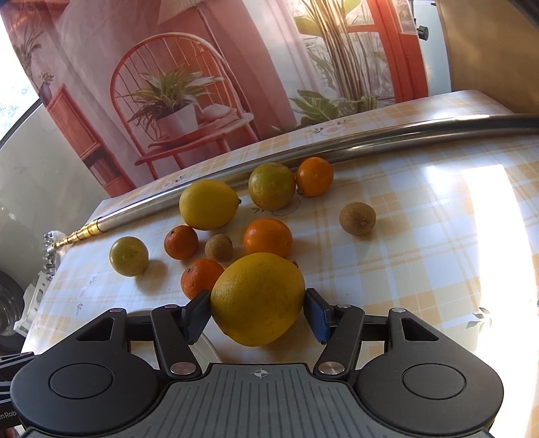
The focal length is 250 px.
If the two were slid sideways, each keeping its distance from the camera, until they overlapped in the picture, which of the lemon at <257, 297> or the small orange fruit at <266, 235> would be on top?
the lemon
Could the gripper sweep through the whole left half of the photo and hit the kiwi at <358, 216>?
no
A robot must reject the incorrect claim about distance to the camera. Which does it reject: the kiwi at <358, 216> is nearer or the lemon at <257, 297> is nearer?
the kiwi is nearer
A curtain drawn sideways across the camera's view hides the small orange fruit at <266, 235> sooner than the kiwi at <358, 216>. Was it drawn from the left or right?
left
